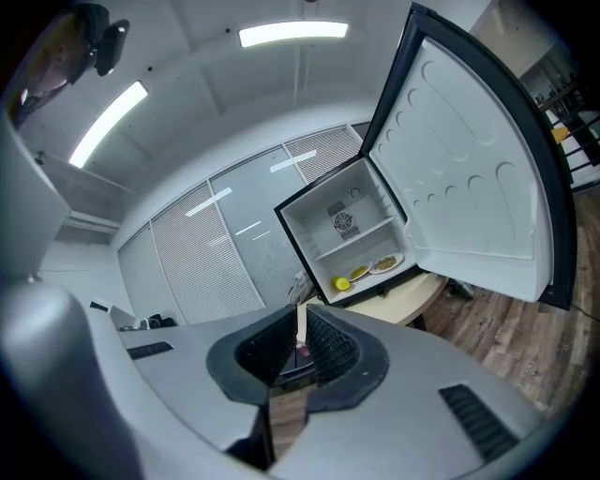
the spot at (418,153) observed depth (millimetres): 216
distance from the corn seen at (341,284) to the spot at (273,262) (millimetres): 1133
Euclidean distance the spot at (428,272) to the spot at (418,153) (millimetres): 387
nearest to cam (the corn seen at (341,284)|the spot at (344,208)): corn seen at (341,284)
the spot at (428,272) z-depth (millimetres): 379
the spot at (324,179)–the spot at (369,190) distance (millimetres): 231
